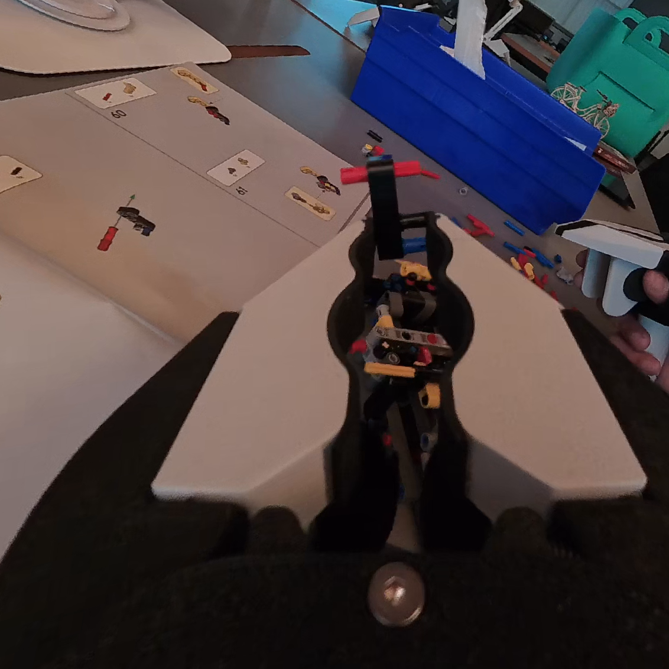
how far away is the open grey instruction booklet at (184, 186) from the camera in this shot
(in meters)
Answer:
approximately 0.287 meters
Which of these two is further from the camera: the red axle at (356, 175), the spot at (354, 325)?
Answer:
the red axle at (356, 175)
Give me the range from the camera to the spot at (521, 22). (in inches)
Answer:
approximately 136.8 inches
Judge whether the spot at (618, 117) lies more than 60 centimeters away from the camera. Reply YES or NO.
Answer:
YES
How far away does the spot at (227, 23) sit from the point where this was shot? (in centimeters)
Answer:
approximately 49.4 centimeters
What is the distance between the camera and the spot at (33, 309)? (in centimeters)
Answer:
approximately 18.1 centimeters
